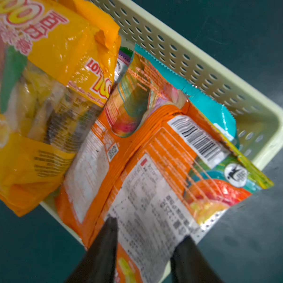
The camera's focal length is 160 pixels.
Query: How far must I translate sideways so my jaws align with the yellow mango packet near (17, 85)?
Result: 9.0 centimetres left
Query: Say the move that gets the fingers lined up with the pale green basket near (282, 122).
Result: 10.7 centimetres right and 4.2 centimetres up
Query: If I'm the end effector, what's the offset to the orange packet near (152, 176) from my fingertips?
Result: 0.5 centimetres right, 3.0 centimetres up and 0.8 centimetres forward
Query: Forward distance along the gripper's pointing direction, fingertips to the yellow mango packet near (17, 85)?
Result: ~5.5 centimetres
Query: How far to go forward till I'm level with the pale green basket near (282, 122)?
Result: ~5.1 centimetres
